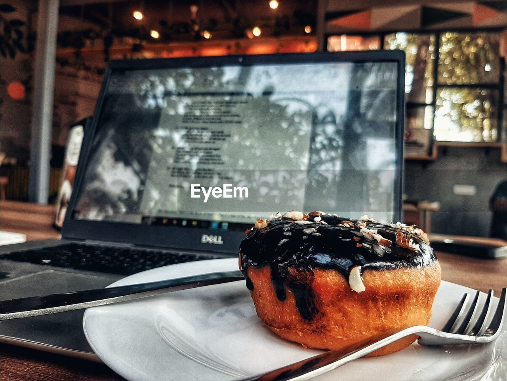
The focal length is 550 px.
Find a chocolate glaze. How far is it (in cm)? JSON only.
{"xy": [326, 253], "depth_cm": 27.9}
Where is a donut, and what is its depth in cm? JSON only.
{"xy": [339, 278], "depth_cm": 27.8}
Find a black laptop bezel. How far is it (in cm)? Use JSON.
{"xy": [196, 233], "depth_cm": 44.5}
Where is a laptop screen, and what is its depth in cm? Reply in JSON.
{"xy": [244, 145], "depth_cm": 46.1}
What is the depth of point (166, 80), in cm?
49.4
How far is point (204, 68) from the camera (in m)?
0.490
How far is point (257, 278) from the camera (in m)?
0.296
